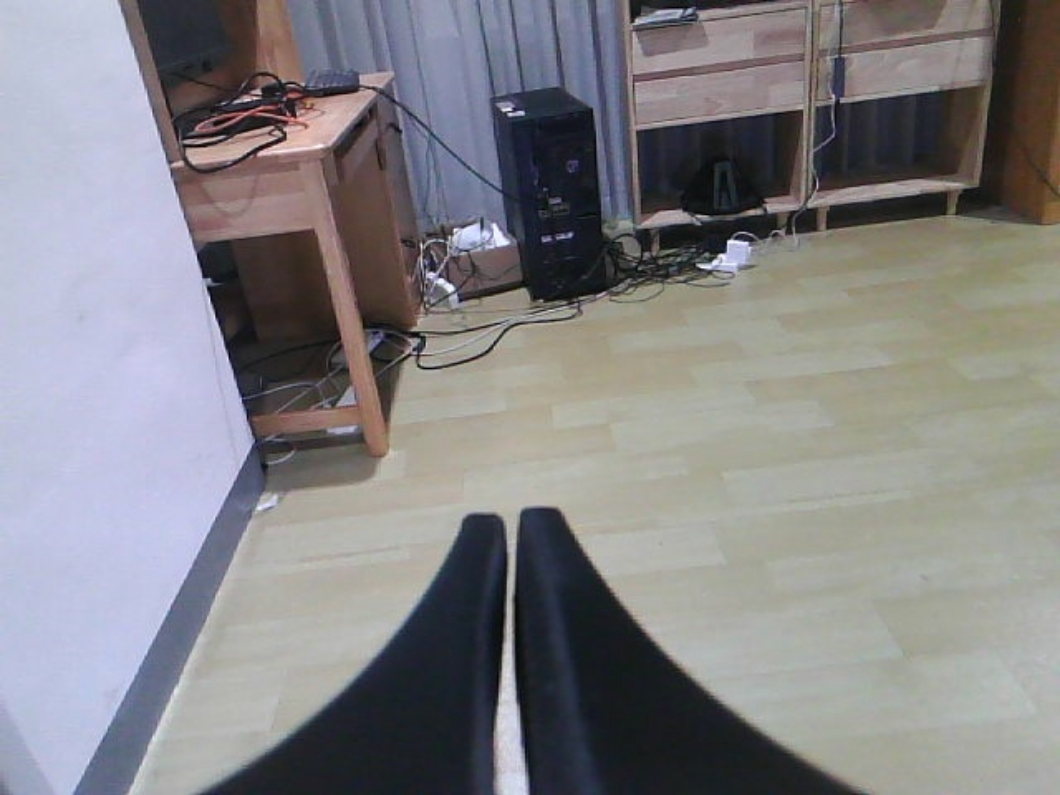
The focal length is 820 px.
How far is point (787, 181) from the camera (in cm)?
296.8
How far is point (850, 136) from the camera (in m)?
3.073
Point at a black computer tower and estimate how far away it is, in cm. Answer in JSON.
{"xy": [542, 128], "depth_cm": 243.3}
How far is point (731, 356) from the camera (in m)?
2.184
